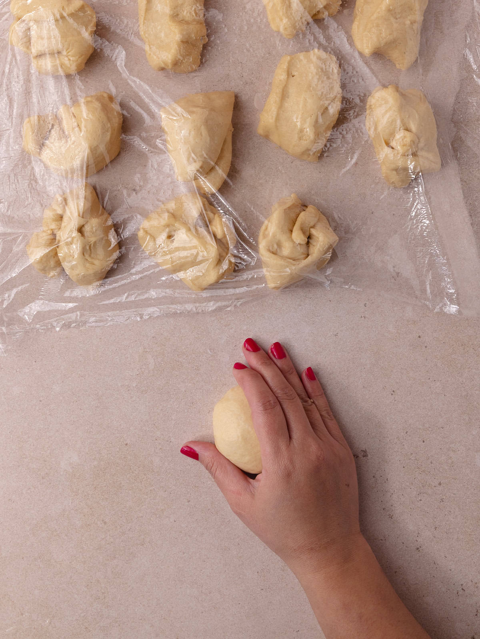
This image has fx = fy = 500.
Query: What's the z-distance of the dough ball @ <403, 134> from the camera?
A) 0.141 meters
B) 0.355 meters
C) 0.224 meters
D) 0.089 meters
Result: B
Query: What's the z-distance of the round dough ball under hand @ <237, 431> from the camera?
A) 0.384 meters
B) 1.759 meters
C) 0.822 meters
Result: A
Query: What's the z-distance of the pale yellow dough @ <302, 104> from the camera?
A) 0.361 meters
B) 0.160 meters
C) 0.240 meters
Result: A
Query: What's the z-distance of the spot at <63, 512> from the camera?
A) 0.424 meters
B) 0.766 meters
Result: A
Query: What's the z-distance of the spot at <191, 144> from the camera?
A) 0.359 meters
B) 0.039 meters
C) 0.081 meters
D) 0.171 meters
Result: A
Query: What's the z-distance of the spot at <431, 376> from the camera?
A) 0.405 meters
B) 0.727 meters
Result: A
Query: How far back from the lens is the spot at <67, 350>?
A) 0.420 meters
B) 0.626 meters
C) 0.931 meters
Result: A
